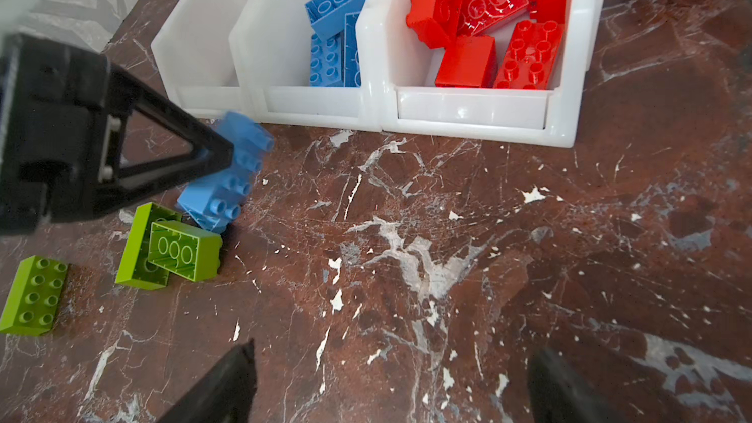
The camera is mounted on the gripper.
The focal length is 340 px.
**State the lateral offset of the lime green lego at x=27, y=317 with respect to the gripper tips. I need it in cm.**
Left by 32.8 cm.

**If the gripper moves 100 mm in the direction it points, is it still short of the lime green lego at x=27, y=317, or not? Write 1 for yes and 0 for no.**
1

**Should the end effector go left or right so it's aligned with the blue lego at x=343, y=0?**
Left.

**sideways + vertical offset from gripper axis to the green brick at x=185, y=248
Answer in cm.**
Left by 15.6 cm and down by 8.7 cm.

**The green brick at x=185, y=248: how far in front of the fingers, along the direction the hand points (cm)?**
Approx. 15.4 cm.

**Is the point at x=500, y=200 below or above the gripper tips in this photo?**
Above.

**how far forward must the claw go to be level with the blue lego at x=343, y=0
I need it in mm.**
Approx. 240 mm.

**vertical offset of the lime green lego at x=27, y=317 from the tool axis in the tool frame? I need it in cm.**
Down by 16.9 cm.

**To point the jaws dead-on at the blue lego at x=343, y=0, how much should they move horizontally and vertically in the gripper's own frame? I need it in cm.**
Left by 3.1 cm and up by 7.7 cm.

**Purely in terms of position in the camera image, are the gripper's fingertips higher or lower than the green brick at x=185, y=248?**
Lower.

